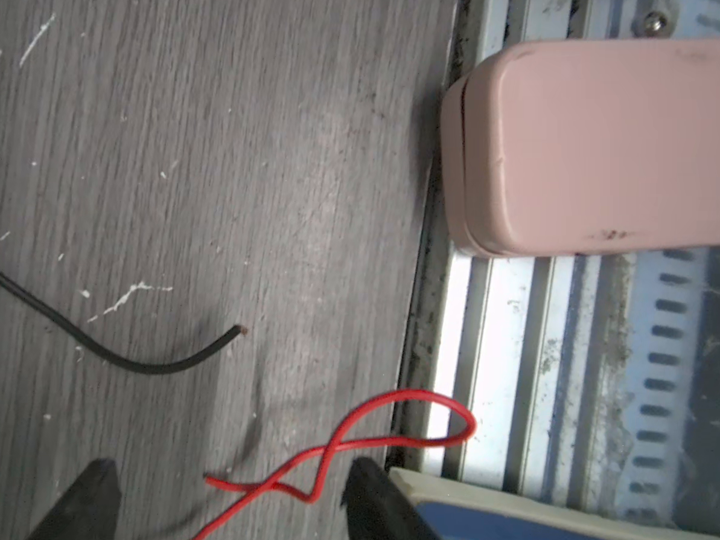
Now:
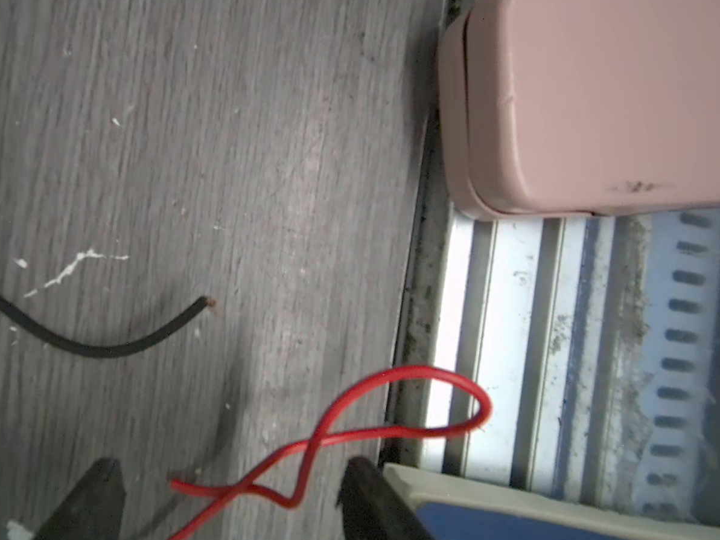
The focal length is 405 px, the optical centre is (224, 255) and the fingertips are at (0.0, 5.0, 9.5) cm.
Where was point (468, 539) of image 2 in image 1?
[462, 535]
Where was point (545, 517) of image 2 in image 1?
[530, 518]
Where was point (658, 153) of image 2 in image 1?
[632, 205]
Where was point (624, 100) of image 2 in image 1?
[602, 160]
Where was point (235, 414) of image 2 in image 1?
[261, 422]
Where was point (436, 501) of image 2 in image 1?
[435, 500]
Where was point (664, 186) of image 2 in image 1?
[637, 234]
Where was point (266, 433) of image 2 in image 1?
[287, 439]
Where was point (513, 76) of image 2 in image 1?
[502, 141]
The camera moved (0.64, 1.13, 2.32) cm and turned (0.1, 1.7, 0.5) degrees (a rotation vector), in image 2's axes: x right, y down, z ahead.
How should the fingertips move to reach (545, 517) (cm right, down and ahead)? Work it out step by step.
Match in image 1: (530, 518)
Lens distortion: small
With the camera's turn undone = (530, 518) rotated by (-0.1, -1.7, -0.5) degrees = (514, 511)
Disparity in x = 514 − 545 = -31 px
Pixels from centre = 514 − 224 = 290 px
Depth = (focal length × move right − pixels from centre × move ahead) ÷ disparity = (405 × 0.64 − 290 × 2.32) ÷ (-31) = (259.2 − 672.8) ÷ (-31) = -413.6 ÷ (-31) = 13.3 cm
Right of the camera ≈ 10.5 cm
Down from the camera ≈ 8.1 cm
Offset = (right, down, depth) − fingertips = (10.5, 8.1, 13.3) − (0.0, 5.0, 9.5) = (10.5, 3.1, 3.8) cm
If I closed now, would that point be between the fingertips? no
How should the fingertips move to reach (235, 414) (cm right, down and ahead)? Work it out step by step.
Match in image 1: (261, 422)
Lens distortion: small
With the camera's turn undone = (261, 422) rotated by (-0.1, -1.7, -0.5) degrees = (250, 422)
Disparity in x = 250 − 235 = 15 px
Pixels from centre = 250 − 224 = 26 px
Depth = (focal length × move right − pixels from centre × move ahead) ÷ disparity = (405 × 0.64 − 26 × 2.32) ÷ 15 = (259.2 − 60.32) ÷ 15 = 198.88 ÷ 15 = 13.3 cm
Right of the camera ≈ 0.4 cm
Down from the camera ≈ 4.9 cm
Offset = (right, down, depth) − fingertips = (0.4, 4.9, 13.3) − (0.0, 5.0, 9.5) = (0.4, -0.1, 3.8) cm
If I closed now, would that point be between the fingertips? no
